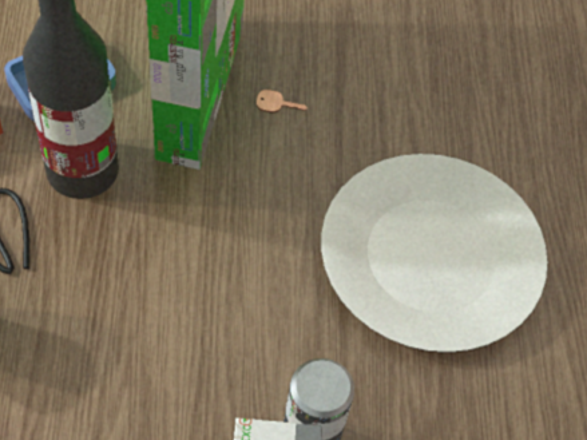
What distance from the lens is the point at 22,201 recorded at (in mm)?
1154

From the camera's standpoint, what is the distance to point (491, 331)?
3.620 ft

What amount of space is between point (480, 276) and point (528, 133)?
0.643 ft

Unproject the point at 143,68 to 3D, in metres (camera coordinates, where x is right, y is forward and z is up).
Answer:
(-0.166, 1.259, 0.168)

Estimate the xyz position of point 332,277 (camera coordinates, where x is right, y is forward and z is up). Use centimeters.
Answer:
(3.8, 111.8, -5.7)

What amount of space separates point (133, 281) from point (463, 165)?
1.202 ft

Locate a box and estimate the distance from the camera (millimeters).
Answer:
[193, 22], 998 millimeters

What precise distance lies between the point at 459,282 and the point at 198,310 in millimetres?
262

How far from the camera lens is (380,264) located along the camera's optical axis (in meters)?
1.15

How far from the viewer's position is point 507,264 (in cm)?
115.3

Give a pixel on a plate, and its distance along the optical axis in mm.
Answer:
(433,252), 1159 mm

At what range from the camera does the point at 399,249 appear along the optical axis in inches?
45.57

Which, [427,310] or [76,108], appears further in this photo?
[427,310]

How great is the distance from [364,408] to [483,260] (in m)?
0.21

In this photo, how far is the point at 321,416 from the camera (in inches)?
36.33

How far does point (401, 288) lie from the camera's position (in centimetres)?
113.5

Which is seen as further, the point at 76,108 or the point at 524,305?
the point at 524,305

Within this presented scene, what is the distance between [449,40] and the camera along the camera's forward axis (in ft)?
4.30
